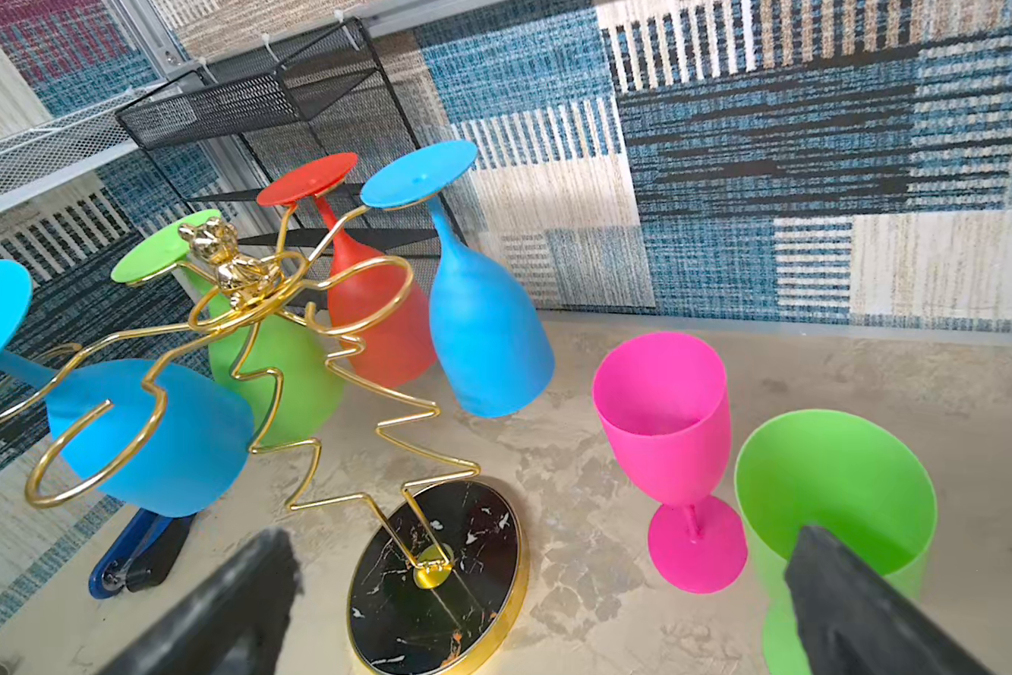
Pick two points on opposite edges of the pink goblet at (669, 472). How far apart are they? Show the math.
Real size ≈ 18.6 cm
Opposite edges: (653, 334), (684, 590)
Size in the image = sqrt((684 - 653)^2 + (590 - 334)^2) = 258 px
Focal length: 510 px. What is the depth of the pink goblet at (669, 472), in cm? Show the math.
Distance = focal length * real size / size in the image = 510 * 18.6 / 258 = 36.8 cm
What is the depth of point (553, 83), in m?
0.54
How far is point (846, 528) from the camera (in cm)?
29.1
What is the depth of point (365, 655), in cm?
39.0
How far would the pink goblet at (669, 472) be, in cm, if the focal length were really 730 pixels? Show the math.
Distance = focal length * real size / size in the image = 730 * 18.6 / 258 = 52.6 cm
